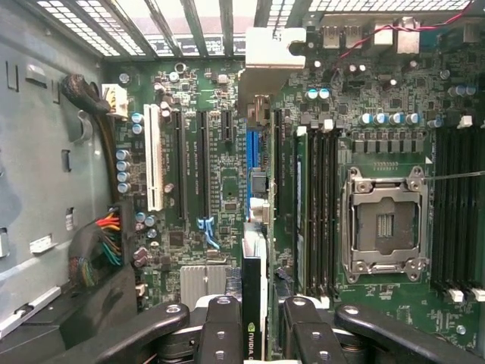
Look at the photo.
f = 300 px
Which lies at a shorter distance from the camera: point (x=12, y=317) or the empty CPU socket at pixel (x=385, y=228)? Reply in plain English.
Point (x=12, y=317) is closest.
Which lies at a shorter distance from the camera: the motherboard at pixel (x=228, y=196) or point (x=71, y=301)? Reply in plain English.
Point (x=71, y=301) is closest.
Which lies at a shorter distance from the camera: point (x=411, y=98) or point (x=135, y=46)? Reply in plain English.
Point (x=135, y=46) is closest.
